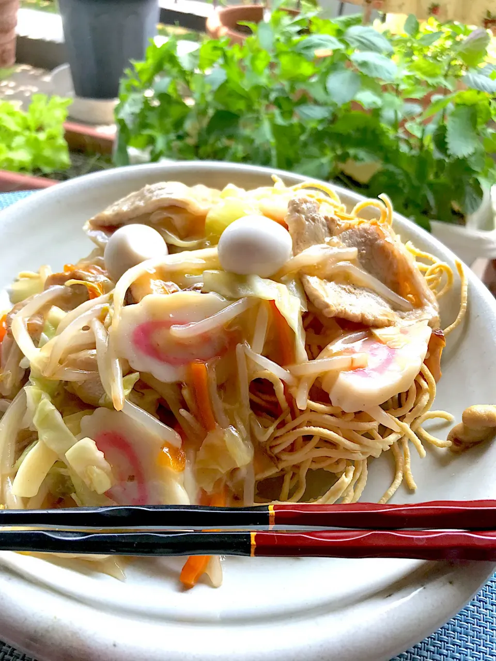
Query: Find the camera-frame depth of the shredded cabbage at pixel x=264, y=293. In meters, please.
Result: Approximately 0.275m
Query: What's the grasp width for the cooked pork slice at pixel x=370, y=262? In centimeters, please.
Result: Approximately 4.3cm
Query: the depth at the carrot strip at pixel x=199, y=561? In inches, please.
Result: Approximately 9.9in
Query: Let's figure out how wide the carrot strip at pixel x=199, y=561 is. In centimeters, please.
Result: Approximately 0.7cm
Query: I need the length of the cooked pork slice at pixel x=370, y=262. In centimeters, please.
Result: Approximately 7.5cm
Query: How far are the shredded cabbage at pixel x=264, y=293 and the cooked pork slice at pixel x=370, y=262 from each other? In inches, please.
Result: Approximately 2.2in
